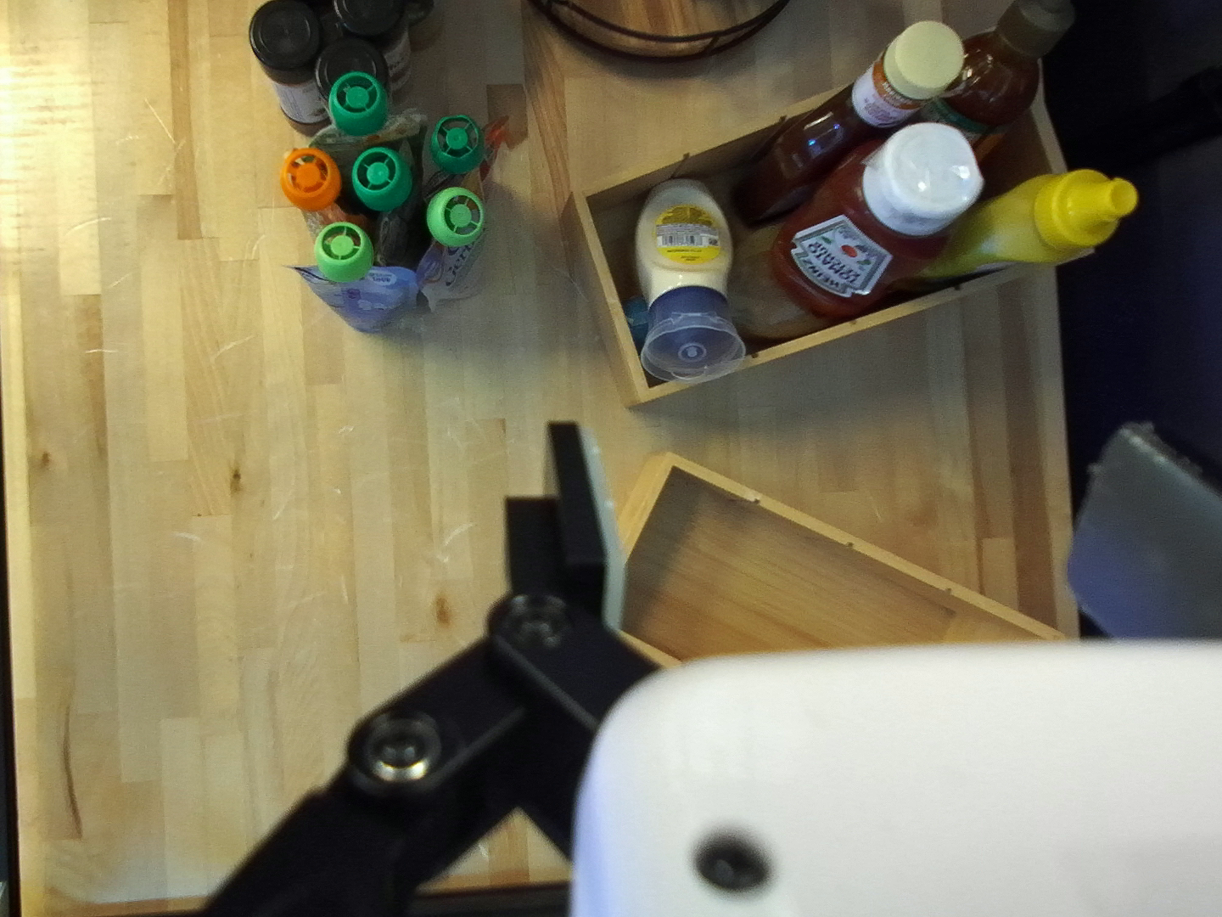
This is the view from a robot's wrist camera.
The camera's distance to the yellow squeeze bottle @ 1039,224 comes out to 0.474 m.
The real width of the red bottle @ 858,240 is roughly 0.070 m.
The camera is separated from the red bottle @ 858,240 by 0.496 m.
